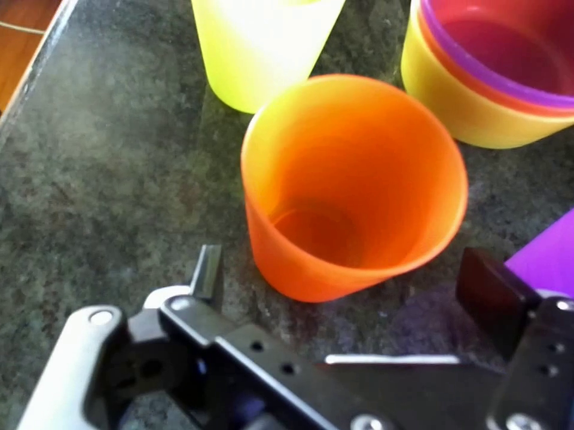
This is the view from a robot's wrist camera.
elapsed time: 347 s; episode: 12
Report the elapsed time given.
347 s
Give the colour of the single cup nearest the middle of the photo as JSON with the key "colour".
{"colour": "orange"}
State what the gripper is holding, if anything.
Nothing
Need to know how much deeper the upright orange cup at (349, 178) is than the purple cup at (564, 257).
36 mm
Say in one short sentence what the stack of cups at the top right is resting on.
The stack of cups is on a dark mottled surface.
Estimate how far from the lens the lime cup at (260, 53) is.
197 mm
